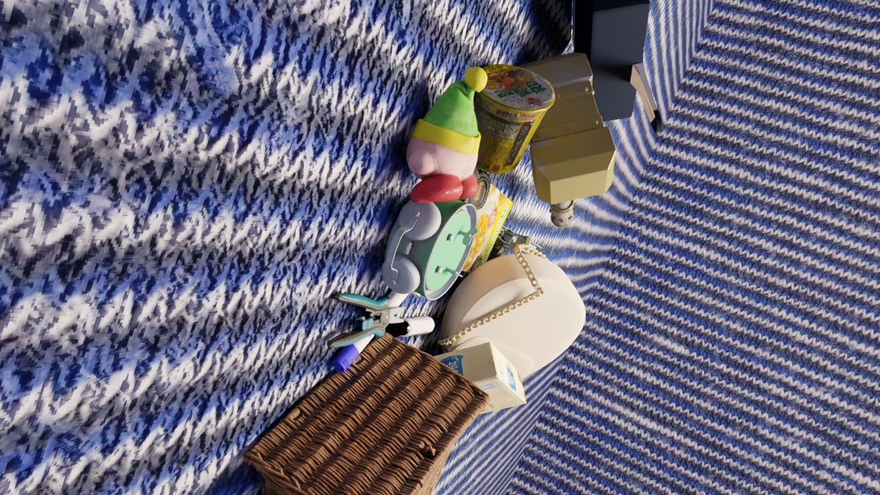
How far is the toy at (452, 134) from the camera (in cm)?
66.8
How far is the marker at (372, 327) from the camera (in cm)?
74.9
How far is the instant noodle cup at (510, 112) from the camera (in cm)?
77.6
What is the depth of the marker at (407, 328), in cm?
85.7
